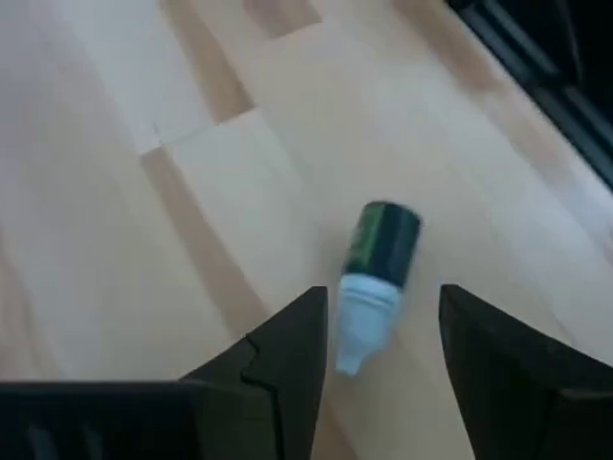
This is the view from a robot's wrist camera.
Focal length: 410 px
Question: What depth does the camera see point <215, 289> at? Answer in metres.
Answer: 0.130 metres.

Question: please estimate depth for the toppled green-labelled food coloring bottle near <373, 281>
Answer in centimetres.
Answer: 11.3 centimetres.

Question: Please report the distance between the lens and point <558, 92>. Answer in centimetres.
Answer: 16.1 centimetres.

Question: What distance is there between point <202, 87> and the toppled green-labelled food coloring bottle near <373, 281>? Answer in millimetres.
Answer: 98 millimetres.

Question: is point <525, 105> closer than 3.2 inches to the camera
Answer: No.

